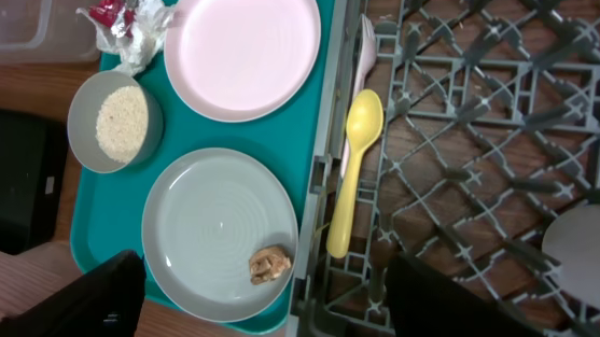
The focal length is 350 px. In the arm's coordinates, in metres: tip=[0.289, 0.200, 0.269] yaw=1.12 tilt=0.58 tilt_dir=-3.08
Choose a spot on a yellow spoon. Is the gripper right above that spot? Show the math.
Yellow spoon: at (366, 114)
Spot straight below the gripper: (343, 196)
Offset right in the picture ≈ 0.022 m
Offset up in the picture ≈ 0.073 m
Picture right, in the arm's axes = (cos(yaw), sin(yaw)) = (cos(1.12), sin(1.12)) = (0.436, 0.900)
Picture up, in the arm's axes = (-sin(yaw), cos(yaw)) = (-0.900, 0.436)
Move = offset right * picture right + offset up * picture up = 0.022 * (0.436, 0.900) + 0.073 * (-0.900, 0.436) = (-0.056, 0.052) m
Goal = tip + move = (0.289, 0.200) + (-0.056, 0.052) = (0.233, 0.252) m
Length of the move = sqrt((-0.056)^2 + 0.052^2) = 0.076 m
Lined up (within 0.02 m)? 0.076 >= 0.02, so no
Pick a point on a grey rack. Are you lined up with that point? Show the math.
Grey rack: at (502, 90)
Spot straight below the gripper: (343, 196)
Offset right in the picture ≈ 0.136 m
Offset up in the picture ≈ 0.094 m
Picture right, in the arm's axes = (cos(yaw), sin(yaw)) = (cos(1.12), sin(1.12)) = (0.436, 0.900)
Picture up, in the arm's axes = (-sin(yaw), cos(yaw)) = (-0.900, 0.436)
Move = offset right * picture right + offset up * picture up = 0.136 * (0.436, 0.900) + 0.094 * (-0.900, 0.436) = (-0.025, 0.163) m
Goal = tip + move = (0.289, 0.200) + (-0.025, 0.163) = (0.264, 0.363) m
Length of the move = sqrt((-0.025)^2 + 0.163^2) = 0.165 m
Lined up (within 0.02 m)? 0.165 >= 0.02, so no
